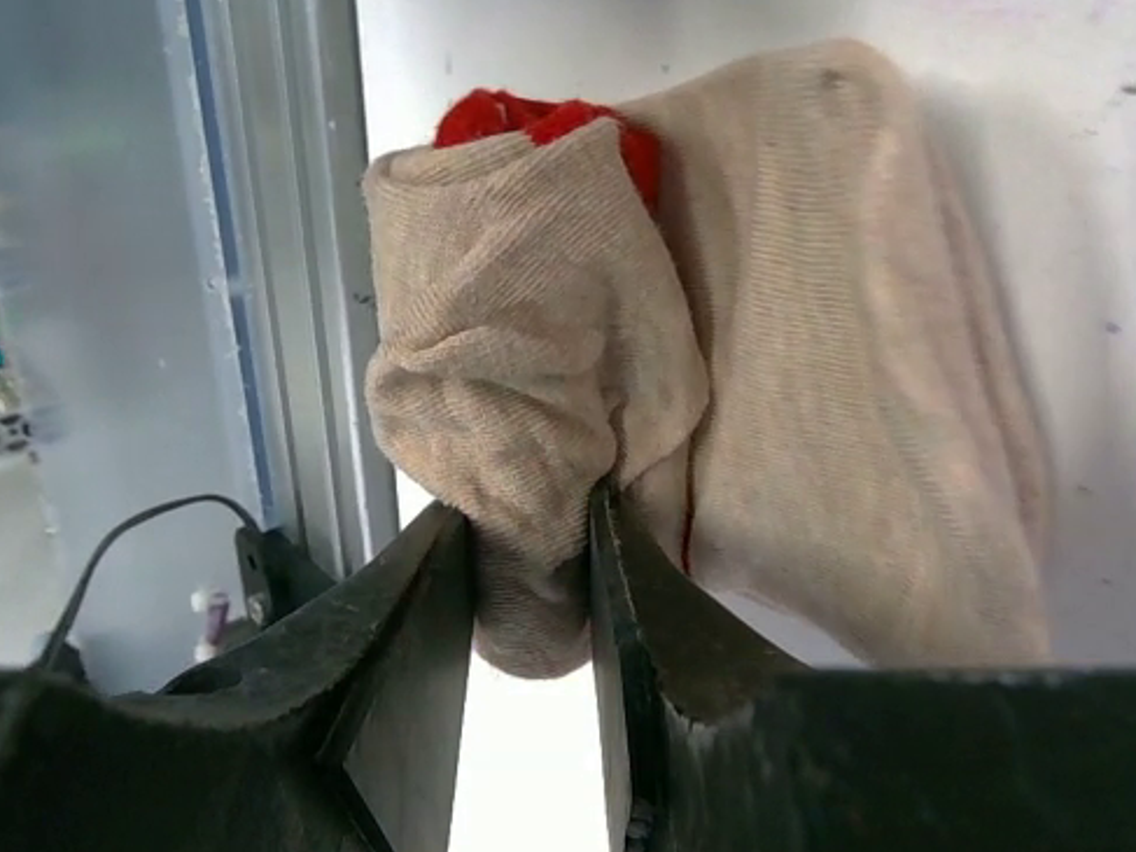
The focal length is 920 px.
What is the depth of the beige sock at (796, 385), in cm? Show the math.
Actual size ≈ 7.8 cm
Opposite edges: (425, 486), (1002, 330)
Apparent size = √((1002 - 425)² + (486 - 330)²) = 598 px
Distance from the camera = focal length × actual size / apparent size = 920 × 7.8 / 598 = 12.0 cm
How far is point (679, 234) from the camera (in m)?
0.128
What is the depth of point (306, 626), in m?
0.090
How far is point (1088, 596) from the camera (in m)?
0.109
